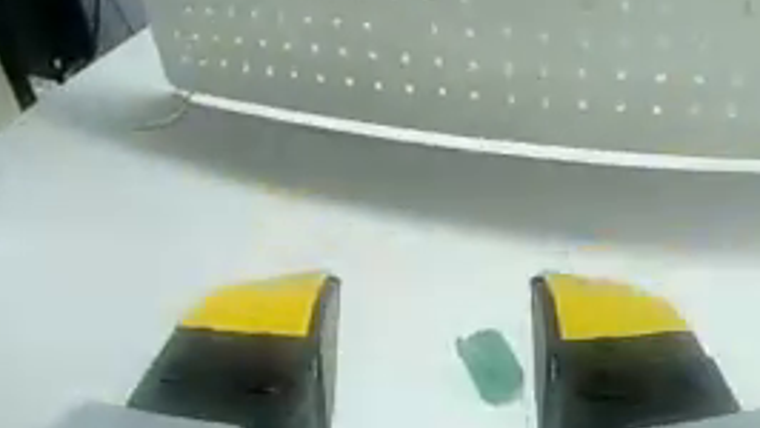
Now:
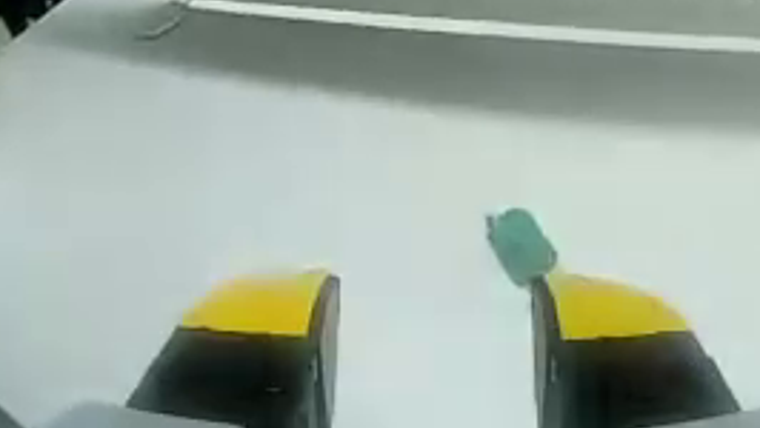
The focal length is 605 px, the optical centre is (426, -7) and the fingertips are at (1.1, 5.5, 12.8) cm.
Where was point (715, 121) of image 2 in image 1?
[698, 240]
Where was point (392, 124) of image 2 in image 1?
[383, 235]
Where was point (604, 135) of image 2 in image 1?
[587, 253]
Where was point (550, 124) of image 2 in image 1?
[535, 240]
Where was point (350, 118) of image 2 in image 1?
[348, 223]
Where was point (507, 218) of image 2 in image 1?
[480, 339]
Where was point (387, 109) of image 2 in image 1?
[378, 220]
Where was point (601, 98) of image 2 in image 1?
[594, 217]
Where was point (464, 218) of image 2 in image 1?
[446, 334]
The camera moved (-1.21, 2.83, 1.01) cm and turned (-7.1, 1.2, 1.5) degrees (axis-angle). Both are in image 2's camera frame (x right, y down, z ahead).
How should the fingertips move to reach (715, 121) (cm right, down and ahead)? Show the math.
Match in image 1: (698, 240)
Lens distortion: too large to triangulate
Depth: about 32.9 cm
Right of the camera: about 17.4 cm
Down from the camera: about 7.7 cm
From the fingertips = (right, down, depth) - fingertips = (17.4, 7.7, 32.9) - (1.1, 5.5, 12.8) = (16.3, 2.2, 20.1) cm
Is that point where the fingertips would close? no
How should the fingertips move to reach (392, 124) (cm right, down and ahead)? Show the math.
Match in image 1: (383, 235)
Lens distortion: too large to triangulate
Depth: about 37.6 cm
Right of the camera: about -2.1 cm
Down from the camera: about 8.3 cm
From the fingertips = (right, down, depth) - fingertips = (-2.1, 8.3, 37.6) - (1.1, 5.5, 12.8) = (-3.2, 2.8, 24.8) cm
Is that point where the fingertips would close? no
